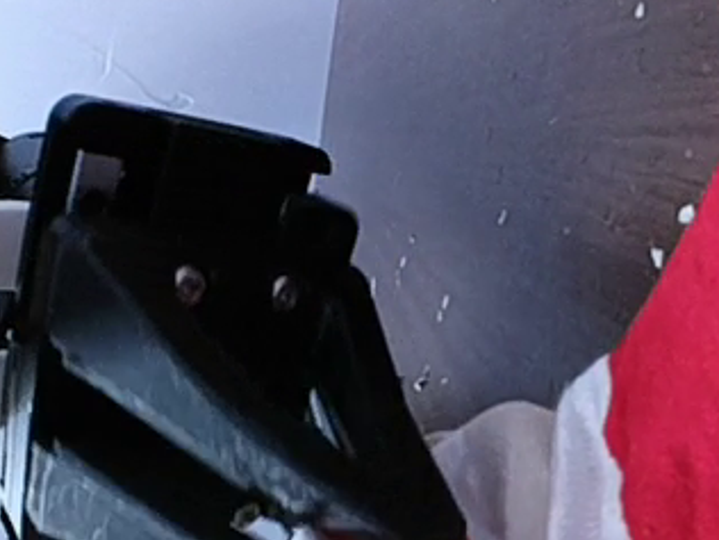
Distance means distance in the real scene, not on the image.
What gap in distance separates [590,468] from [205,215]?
9.7cm

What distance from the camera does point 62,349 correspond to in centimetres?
12.4

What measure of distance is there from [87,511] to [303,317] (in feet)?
0.187

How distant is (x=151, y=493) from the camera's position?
0.373ft

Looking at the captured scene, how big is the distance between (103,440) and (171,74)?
2.024 feet

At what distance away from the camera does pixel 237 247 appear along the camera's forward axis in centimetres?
16.0

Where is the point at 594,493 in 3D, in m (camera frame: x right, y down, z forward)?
(0.030, 0.028, 0.093)

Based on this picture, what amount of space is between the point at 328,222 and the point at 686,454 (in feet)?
0.344

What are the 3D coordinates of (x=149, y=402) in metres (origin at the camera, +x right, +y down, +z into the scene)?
(-0.032, 0.019, 0.112)

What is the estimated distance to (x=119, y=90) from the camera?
68.1cm

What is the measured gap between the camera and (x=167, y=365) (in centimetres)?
11.1

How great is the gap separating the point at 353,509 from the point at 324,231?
0.080 m

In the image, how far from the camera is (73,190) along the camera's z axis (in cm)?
15.2

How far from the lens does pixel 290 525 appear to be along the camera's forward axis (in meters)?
0.102

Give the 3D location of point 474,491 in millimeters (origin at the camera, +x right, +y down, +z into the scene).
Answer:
(18, 34, 116)

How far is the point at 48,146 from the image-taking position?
14.6cm

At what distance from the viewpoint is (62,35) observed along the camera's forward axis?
0.665 metres
